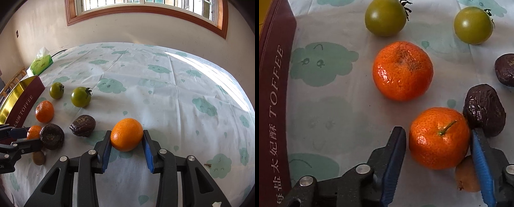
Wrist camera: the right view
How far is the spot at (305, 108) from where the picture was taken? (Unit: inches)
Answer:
5.8 in
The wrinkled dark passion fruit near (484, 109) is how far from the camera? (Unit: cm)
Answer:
11.3 cm
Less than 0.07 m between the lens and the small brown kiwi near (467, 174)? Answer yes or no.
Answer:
No
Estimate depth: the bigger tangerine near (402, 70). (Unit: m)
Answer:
0.122 m
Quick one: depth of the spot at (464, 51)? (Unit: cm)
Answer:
16.2 cm
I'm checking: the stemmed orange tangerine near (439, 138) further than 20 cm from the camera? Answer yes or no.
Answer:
No
